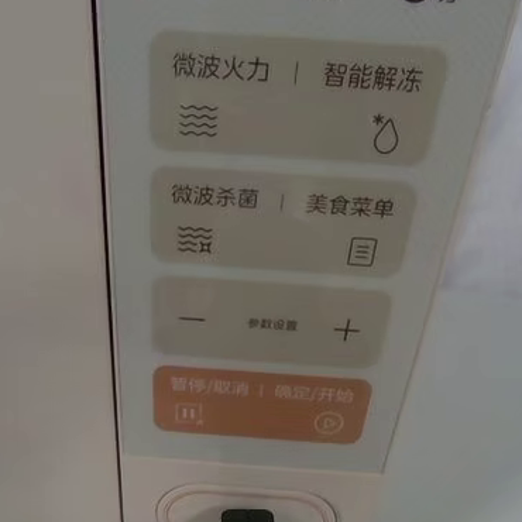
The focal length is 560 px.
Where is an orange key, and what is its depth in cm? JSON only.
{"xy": [250, 404], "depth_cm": 15.3}
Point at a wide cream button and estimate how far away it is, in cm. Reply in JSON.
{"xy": [192, 512], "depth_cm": 17.8}
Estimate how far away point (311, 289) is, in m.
0.13
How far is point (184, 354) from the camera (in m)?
0.15
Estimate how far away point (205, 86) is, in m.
0.11
